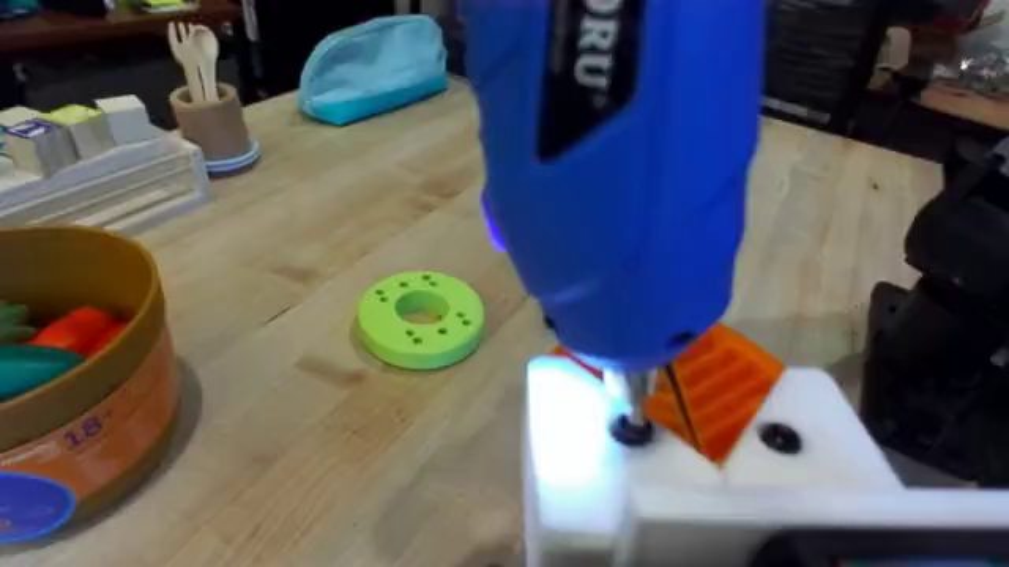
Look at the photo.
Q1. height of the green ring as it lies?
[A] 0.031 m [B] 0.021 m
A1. B

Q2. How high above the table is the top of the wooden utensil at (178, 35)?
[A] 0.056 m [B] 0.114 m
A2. B

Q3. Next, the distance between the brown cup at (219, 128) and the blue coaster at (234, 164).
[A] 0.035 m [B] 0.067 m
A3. A

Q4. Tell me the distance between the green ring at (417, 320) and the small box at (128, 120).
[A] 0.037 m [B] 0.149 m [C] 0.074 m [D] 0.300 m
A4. D

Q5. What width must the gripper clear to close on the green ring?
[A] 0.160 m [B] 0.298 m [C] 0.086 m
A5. C

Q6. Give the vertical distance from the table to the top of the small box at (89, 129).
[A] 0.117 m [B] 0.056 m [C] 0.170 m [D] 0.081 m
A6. D

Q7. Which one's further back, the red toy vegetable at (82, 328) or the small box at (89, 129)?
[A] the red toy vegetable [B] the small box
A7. B

